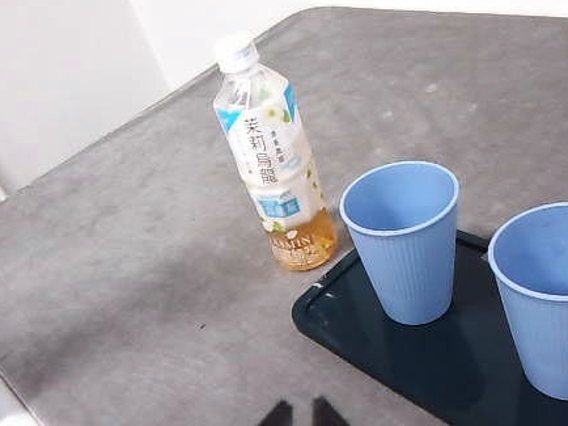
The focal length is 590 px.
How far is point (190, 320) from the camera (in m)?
0.54
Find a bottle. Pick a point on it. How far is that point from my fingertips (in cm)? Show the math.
Where the fingertips would meet: pixel (304, 419), depth ≈ 12.3 cm
Bottle: pixel (255, 108), depth ≈ 42.8 cm
Forward = object depth − fingertip depth = 42.8 − 12.3 = 30.5 cm
Right of the fingertips ≈ -3.3 cm
Down from the fingertips ≈ -15.2 cm
Straight-line distance = √(forward² + right² + down²) = √(30.5² + (-3.3)² + (-15.2)²) = 34.2 cm
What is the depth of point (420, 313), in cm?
45.1
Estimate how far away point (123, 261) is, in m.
0.64
